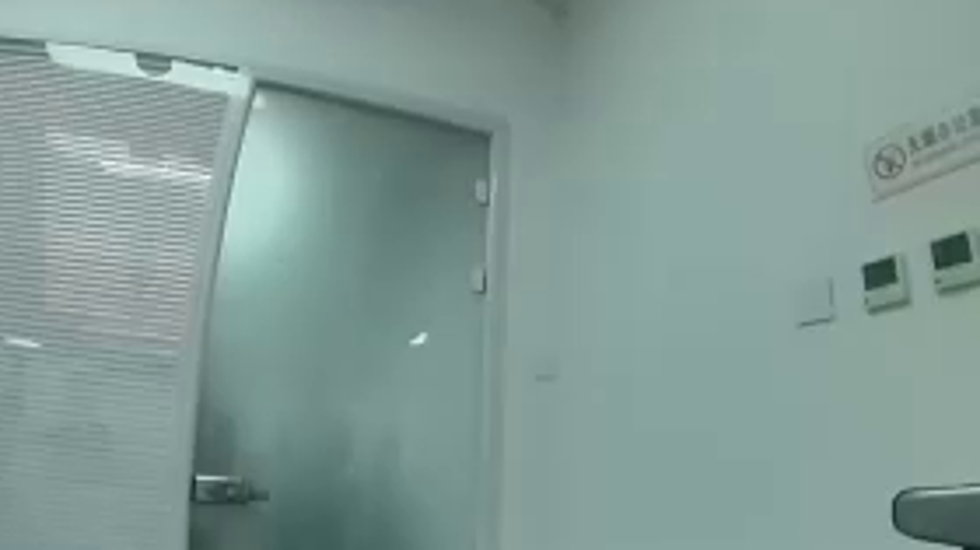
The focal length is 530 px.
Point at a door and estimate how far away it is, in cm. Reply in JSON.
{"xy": [358, 401], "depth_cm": 154.8}
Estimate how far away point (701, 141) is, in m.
1.293
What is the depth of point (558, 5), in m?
2.208
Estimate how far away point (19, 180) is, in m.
1.165
